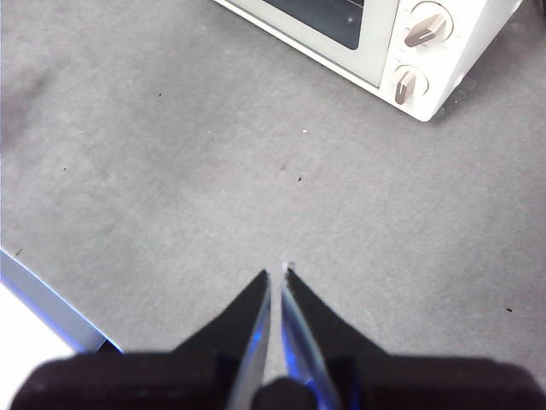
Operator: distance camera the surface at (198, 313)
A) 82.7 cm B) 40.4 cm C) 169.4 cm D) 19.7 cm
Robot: B
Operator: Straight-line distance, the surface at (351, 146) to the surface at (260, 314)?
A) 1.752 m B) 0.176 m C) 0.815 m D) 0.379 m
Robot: D
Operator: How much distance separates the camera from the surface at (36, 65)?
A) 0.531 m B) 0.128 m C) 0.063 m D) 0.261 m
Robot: A
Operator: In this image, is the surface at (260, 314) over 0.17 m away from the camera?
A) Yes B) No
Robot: B
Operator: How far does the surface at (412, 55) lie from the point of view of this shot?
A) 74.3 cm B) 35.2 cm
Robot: B
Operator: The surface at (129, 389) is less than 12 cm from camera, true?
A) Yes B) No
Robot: A
